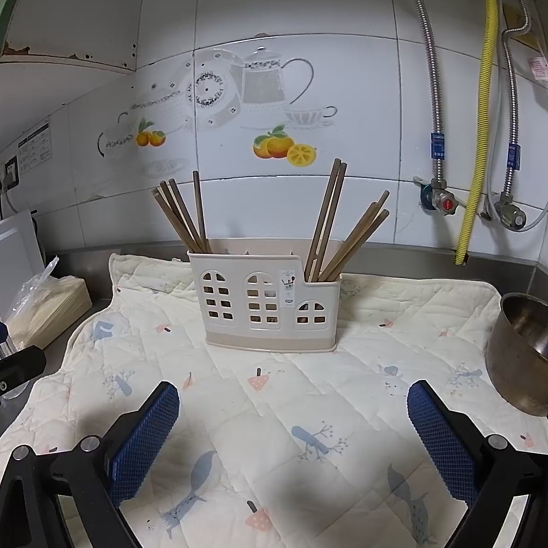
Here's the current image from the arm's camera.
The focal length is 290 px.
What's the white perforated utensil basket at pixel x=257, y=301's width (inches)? roughly 7.3 inches
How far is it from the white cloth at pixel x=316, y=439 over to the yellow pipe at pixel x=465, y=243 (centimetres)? roughly 38.5 centimetres
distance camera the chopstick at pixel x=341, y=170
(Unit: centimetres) roughly 26.8 centimetres
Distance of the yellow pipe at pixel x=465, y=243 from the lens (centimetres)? roughly 40.6 centimetres
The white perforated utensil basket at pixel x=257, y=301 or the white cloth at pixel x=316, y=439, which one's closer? the white cloth
